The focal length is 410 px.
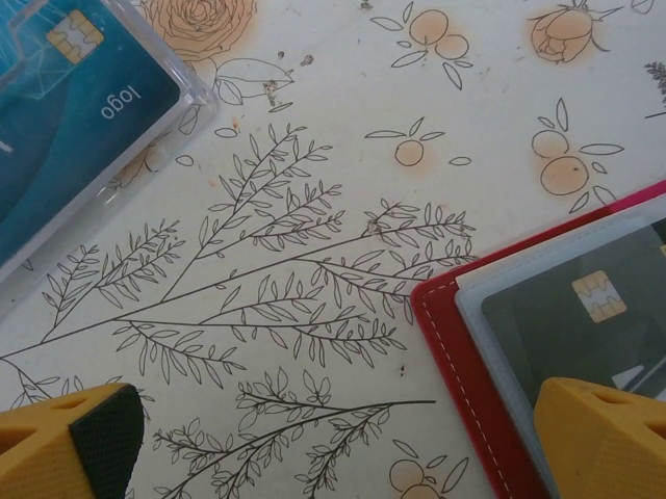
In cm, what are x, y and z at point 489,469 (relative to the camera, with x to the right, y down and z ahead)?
(4.0, 5.5, 10.1)

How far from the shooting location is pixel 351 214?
11.9 centimetres

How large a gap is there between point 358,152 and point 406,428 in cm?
7.8

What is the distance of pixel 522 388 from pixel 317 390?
52mm

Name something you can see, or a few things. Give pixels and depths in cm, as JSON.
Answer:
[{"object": "teal card", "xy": [62, 114], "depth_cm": 11.1}]

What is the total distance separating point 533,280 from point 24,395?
0.149 meters

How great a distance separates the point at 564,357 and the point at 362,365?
0.163 feet

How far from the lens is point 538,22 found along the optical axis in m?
0.123

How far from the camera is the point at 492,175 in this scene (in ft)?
0.380

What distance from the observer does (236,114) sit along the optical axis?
0.130 metres

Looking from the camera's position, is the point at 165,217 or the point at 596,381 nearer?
the point at 596,381

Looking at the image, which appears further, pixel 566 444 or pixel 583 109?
pixel 583 109

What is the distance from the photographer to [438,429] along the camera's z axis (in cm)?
10.5

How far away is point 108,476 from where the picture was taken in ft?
0.270

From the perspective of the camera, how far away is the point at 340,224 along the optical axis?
0.119 meters

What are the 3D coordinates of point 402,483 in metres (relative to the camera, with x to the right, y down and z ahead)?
(0.019, 0.060, 0.104)

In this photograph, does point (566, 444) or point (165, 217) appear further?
point (165, 217)

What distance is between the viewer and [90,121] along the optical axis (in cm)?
11.5
